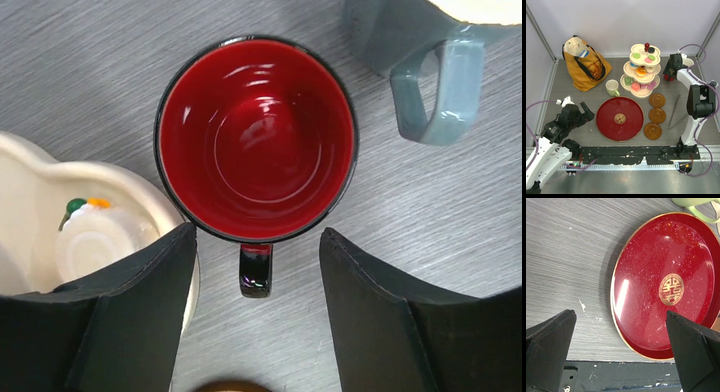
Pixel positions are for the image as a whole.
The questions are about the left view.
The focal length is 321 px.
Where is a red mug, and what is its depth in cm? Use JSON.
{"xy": [257, 131], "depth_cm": 20.5}
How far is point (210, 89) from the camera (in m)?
0.156
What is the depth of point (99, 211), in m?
0.200
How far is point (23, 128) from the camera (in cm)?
23.4
